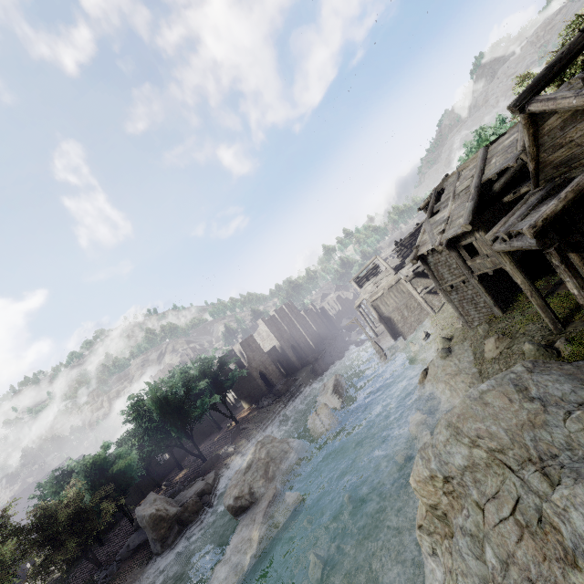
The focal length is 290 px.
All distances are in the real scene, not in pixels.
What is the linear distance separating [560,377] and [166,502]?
99.2ft

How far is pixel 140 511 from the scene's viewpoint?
23.2 m

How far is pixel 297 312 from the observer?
68.9m

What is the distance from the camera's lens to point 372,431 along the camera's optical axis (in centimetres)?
2098

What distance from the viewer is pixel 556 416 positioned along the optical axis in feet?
23.4

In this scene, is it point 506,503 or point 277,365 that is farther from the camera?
point 277,365

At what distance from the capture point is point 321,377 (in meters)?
46.2

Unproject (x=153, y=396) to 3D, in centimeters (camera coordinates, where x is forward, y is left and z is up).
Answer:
(3278, 1552, -1173)

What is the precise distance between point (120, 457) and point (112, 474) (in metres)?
1.46

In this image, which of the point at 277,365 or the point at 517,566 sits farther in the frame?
the point at 277,365

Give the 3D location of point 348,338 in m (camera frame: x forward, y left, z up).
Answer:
(63.38, -12.18, -10.00)

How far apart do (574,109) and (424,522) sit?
1232 cm

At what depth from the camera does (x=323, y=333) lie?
235ft

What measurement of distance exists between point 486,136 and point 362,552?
40.6m

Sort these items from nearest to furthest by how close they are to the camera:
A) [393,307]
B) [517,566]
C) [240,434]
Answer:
[517,566]
[393,307]
[240,434]

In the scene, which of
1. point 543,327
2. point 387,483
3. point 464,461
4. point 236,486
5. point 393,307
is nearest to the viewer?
point 464,461

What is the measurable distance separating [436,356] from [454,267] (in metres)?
6.24

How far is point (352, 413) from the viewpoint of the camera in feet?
86.7

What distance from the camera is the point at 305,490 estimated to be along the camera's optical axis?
20.3m

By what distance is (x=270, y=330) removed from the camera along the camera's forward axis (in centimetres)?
5794

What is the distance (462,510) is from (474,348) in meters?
12.4

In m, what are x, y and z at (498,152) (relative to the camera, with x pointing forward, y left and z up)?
(16.72, -11.83, 7.97)

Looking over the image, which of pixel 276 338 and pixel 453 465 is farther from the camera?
pixel 276 338
